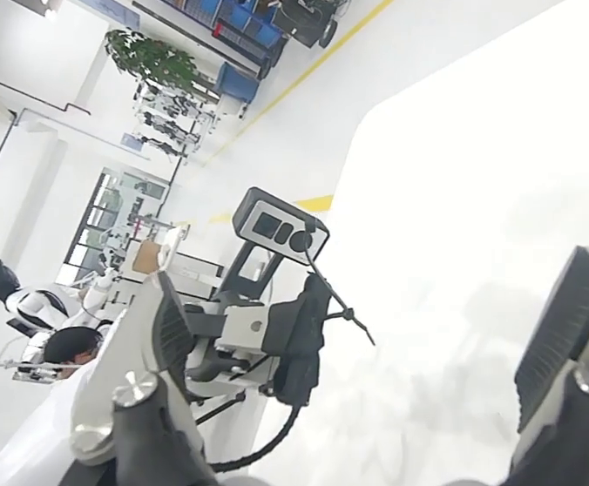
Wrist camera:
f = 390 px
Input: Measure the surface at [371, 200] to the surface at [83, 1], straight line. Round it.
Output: approx. 531cm
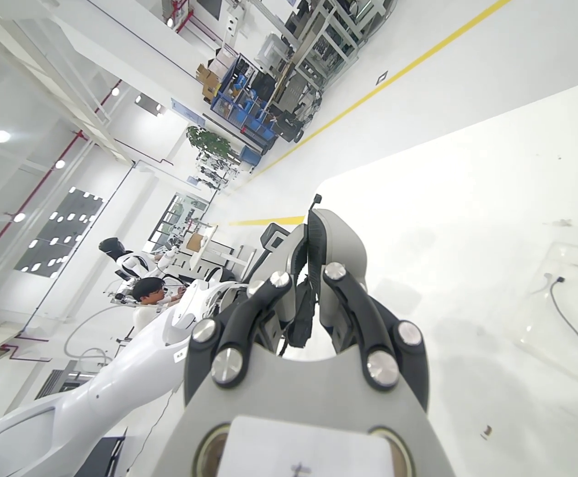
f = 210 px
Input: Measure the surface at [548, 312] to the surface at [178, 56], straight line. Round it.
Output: approx. 588cm
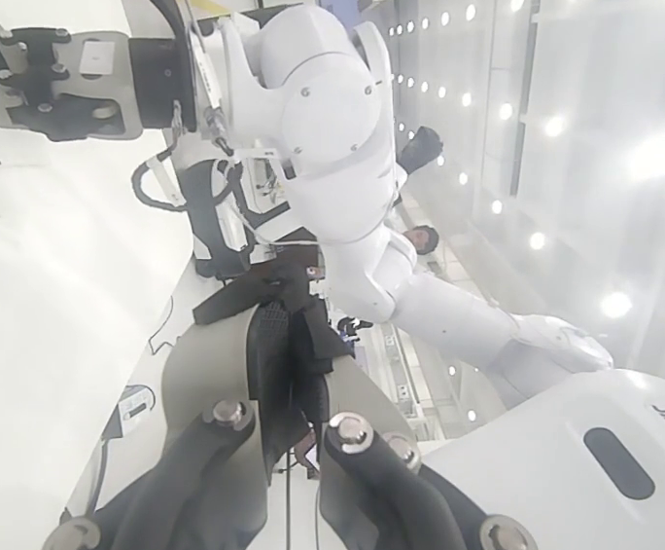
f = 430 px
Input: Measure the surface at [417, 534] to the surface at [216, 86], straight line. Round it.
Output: approx. 30cm
